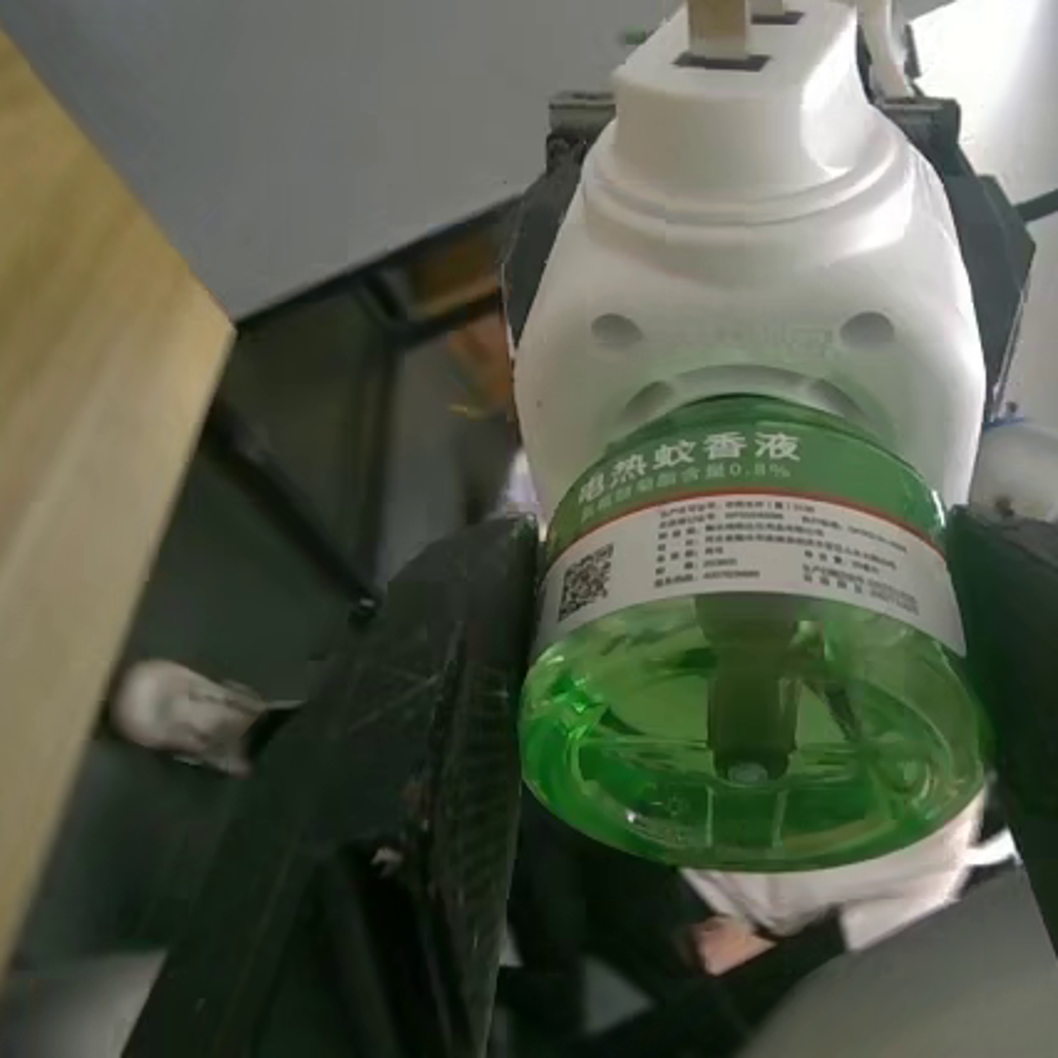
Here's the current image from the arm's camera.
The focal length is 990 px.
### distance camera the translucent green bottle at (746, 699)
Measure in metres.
0.078 metres

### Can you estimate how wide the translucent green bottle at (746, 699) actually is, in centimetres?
3.4 centimetres

